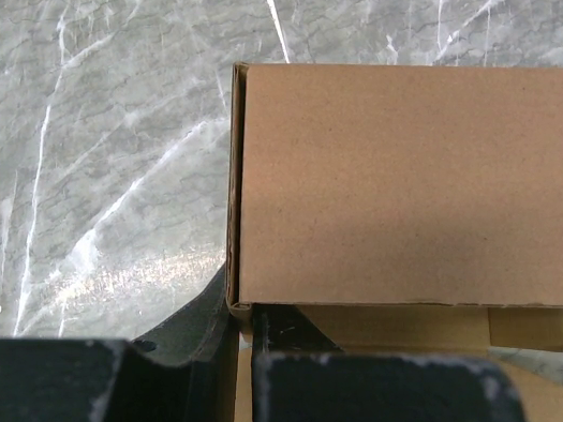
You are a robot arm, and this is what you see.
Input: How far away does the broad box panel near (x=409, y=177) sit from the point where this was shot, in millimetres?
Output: 94 mm
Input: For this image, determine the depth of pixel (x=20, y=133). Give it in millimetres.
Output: 200 mm
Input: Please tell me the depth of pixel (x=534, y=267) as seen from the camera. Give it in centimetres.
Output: 8.7 cm
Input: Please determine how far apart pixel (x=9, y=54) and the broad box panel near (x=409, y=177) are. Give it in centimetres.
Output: 21.5 cm
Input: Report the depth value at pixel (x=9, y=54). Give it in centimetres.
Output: 20.8 cm
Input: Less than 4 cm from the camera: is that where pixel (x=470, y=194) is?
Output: No
